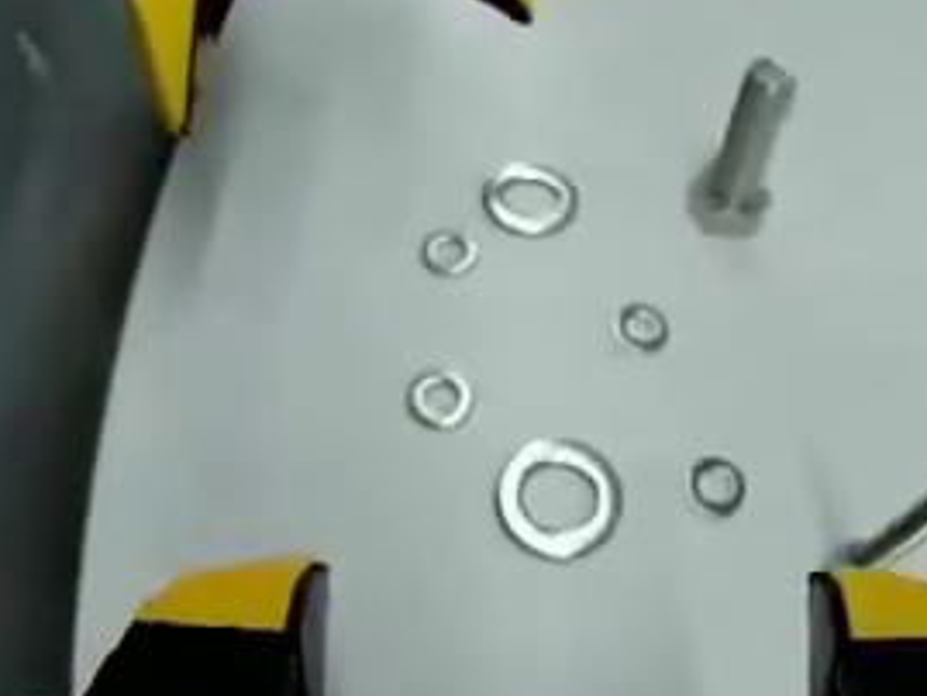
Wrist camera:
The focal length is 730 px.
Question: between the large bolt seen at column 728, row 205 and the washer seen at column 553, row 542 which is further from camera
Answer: large bolt

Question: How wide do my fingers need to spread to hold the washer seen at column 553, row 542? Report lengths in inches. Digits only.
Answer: 1.4

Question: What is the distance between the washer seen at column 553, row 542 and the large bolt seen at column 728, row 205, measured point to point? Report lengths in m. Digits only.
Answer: 0.141

